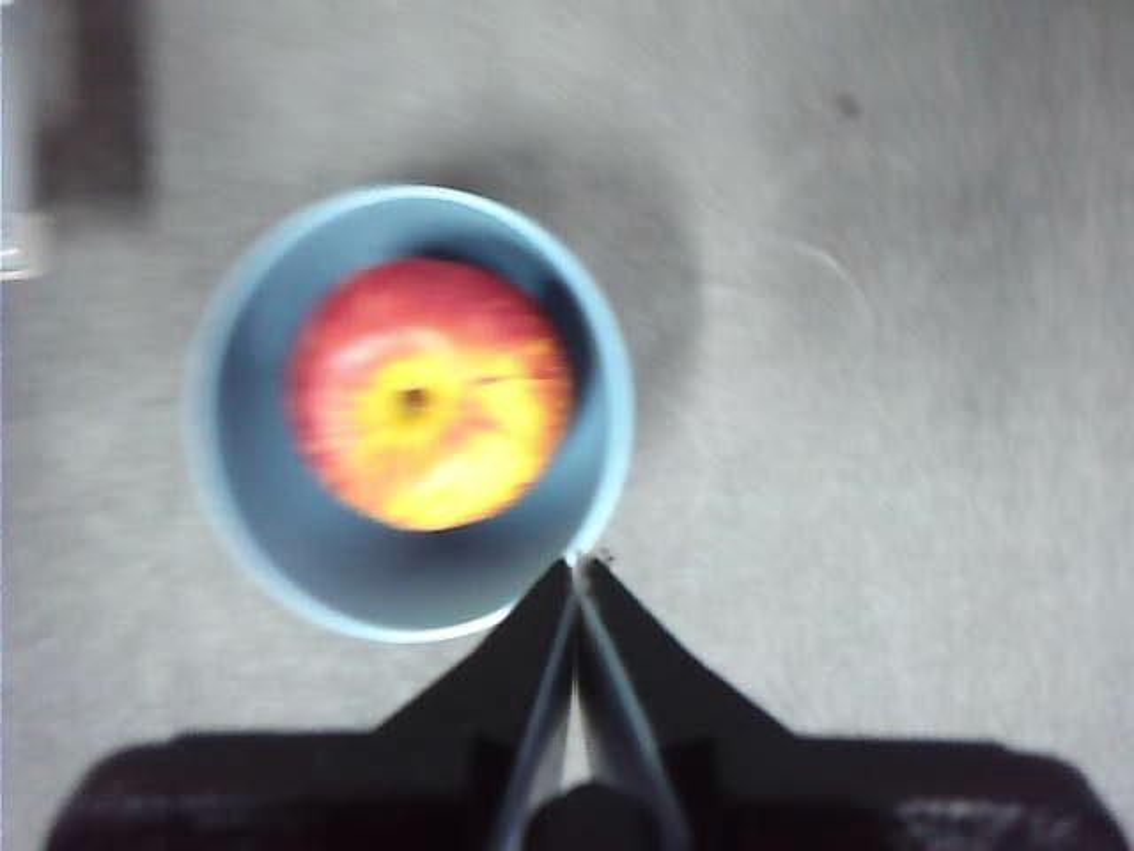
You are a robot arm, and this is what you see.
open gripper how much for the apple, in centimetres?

7.8 cm

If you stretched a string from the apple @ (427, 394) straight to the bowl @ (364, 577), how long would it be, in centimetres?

6.5 cm

